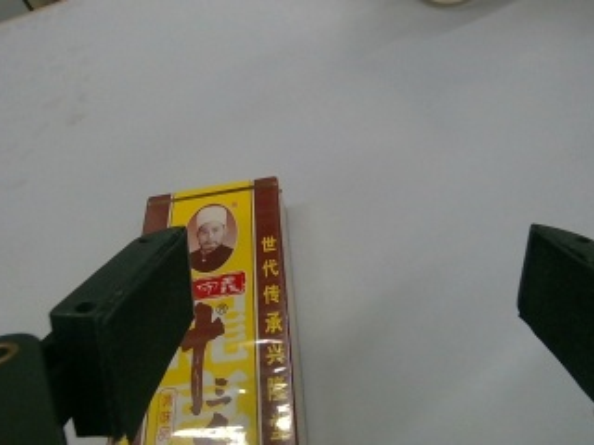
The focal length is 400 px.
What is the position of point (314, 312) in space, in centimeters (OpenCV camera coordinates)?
(0.7, 3.6, 16.1)

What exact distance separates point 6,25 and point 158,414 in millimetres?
387

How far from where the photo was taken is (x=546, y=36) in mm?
245

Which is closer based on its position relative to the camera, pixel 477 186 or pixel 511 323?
pixel 511 323

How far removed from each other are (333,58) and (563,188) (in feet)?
0.516

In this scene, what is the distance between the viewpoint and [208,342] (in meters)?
0.136

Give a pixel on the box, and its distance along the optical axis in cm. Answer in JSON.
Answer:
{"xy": [229, 306], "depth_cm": 14.3}

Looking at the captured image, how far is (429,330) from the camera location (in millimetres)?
150

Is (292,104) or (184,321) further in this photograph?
(292,104)

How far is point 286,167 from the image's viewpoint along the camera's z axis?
21.0cm

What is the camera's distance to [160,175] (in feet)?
0.720

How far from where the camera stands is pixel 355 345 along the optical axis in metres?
0.151

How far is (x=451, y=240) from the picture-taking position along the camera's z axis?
17.1cm

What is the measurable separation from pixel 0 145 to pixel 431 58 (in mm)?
274

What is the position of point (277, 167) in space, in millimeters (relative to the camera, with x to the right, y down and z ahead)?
(-10, -29, 211)

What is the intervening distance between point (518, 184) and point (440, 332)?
0.277 feet

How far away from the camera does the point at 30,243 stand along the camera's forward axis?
204 millimetres

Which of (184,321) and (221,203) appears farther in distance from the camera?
(221,203)
